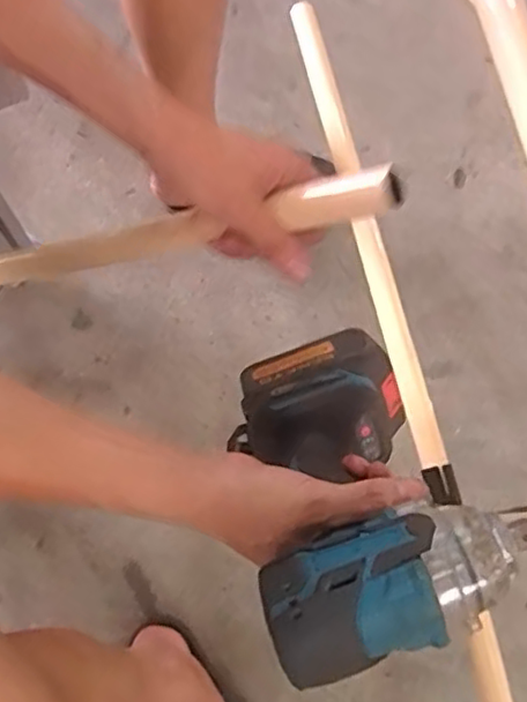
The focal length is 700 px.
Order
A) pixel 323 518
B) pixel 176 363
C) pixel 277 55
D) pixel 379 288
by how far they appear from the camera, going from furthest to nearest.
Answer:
pixel 277 55 > pixel 176 363 > pixel 379 288 > pixel 323 518

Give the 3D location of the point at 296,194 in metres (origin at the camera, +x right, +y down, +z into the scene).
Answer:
(0.020, -0.098, 0.436)

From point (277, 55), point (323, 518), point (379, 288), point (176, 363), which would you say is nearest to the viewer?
point (323, 518)

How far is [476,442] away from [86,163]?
0.627 metres

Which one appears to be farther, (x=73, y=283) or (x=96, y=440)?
(x=73, y=283)

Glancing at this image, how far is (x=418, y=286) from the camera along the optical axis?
0.932 meters

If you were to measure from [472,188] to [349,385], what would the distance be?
583 mm

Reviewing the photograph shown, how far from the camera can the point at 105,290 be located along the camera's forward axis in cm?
87.0

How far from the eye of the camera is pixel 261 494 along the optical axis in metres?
0.391

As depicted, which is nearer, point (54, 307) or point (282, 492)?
point (282, 492)

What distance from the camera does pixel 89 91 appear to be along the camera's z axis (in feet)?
1.361

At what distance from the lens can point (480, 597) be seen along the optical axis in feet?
1.139

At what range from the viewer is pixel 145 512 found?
15.47 inches

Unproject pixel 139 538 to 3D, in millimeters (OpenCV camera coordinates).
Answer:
(-145, 218, 821)

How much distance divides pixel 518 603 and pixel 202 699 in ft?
1.290

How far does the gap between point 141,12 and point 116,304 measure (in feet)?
1.175

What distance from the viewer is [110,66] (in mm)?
410

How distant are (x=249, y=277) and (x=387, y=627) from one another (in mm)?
616

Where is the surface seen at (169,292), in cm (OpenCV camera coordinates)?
(-12.2, -7.6, 90.4)

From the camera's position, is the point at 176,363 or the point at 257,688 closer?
the point at 257,688

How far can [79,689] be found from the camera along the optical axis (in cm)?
46.2

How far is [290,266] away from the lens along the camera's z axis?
45.0 centimetres

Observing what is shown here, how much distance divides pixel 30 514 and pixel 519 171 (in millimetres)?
767
